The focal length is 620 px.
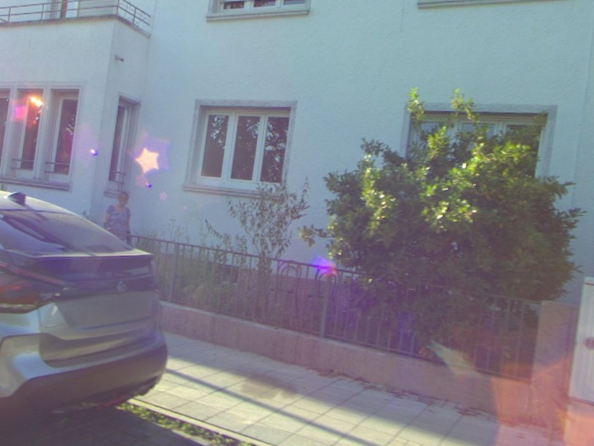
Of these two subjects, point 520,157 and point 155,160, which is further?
point 155,160

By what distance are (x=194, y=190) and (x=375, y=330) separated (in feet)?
15.3

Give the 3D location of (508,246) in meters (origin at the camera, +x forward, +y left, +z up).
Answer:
(6.55, -2.07, -0.23)

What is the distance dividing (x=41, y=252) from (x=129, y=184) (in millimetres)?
8642

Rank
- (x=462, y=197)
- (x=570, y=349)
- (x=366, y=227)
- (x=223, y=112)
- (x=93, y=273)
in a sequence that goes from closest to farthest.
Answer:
(x=93, y=273), (x=570, y=349), (x=462, y=197), (x=366, y=227), (x=223, y=112)

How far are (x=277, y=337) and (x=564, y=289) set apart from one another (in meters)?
3.38

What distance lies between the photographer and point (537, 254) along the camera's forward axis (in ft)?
21.2

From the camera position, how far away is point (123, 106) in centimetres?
1163

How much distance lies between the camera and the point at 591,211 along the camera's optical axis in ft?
28.7

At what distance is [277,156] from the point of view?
16.0 metres

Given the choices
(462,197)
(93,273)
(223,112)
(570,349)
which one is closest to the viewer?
(93,273)

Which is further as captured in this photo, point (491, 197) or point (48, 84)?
point (48, 84)

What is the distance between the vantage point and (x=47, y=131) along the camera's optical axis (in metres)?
11.4

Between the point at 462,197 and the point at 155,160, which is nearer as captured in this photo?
the point at 462,197

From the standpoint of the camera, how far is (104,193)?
36.3ft

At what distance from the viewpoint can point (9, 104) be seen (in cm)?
1176

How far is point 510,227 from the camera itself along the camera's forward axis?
635cm

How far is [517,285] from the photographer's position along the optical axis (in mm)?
6289

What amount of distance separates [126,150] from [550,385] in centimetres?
848

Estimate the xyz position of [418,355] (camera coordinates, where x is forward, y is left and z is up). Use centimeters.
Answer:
(663, -121, -131)

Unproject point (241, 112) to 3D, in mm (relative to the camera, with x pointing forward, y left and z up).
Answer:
(11060, 1006, 1891)

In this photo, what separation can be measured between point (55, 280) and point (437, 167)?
5155 millimetres

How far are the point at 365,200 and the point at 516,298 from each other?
6.00 ft
